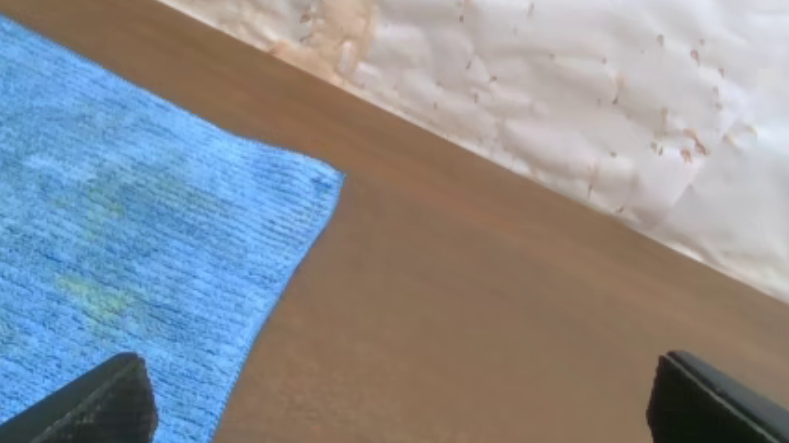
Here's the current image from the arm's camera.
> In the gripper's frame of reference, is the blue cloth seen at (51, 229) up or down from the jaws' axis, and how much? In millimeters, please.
95 mm down.
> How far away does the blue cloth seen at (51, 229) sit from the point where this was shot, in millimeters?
315 mm.
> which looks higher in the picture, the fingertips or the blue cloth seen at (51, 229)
The blue cloth seen at (51, 229).
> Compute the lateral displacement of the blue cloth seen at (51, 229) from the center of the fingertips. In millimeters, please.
190 mm to the left.
